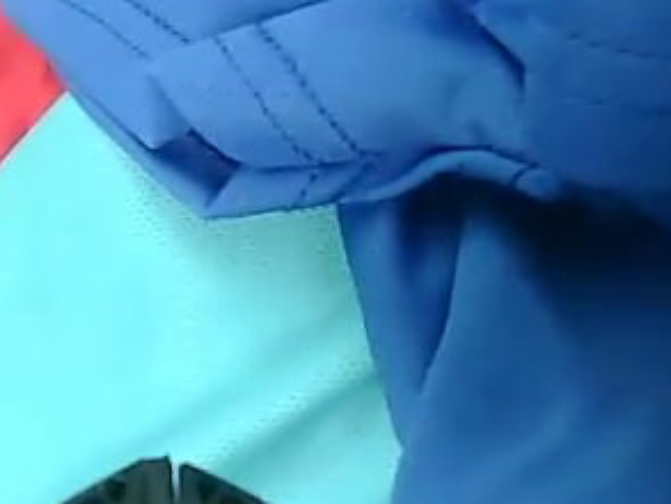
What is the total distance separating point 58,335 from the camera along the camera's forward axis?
19.3 centimetres

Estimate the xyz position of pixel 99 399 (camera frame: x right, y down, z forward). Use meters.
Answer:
(-0.044, 0.028, 0.188)

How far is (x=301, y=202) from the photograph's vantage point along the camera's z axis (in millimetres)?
158

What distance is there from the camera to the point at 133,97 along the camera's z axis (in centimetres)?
17.0

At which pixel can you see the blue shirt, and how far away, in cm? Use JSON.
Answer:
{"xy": [601, 218], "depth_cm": 15.6}

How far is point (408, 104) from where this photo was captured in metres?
0.149

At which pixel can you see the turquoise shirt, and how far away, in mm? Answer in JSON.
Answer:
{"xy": [56, 404], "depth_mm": 191}

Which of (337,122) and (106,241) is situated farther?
(106,241)

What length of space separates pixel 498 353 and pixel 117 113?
7.6 cm

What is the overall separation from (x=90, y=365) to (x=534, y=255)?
0.085 meters

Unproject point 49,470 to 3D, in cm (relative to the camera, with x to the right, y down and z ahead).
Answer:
(-5.4, 4.1, 18.8)

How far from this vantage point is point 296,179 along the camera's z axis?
0.157 m

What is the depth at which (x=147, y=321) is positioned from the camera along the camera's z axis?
0.186 meters

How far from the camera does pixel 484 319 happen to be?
15.6cm

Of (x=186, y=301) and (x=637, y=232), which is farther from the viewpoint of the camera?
(x=186, y=301)

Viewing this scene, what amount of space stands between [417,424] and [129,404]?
58 mm

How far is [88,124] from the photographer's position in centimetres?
18.9

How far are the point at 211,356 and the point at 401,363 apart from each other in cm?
3.8
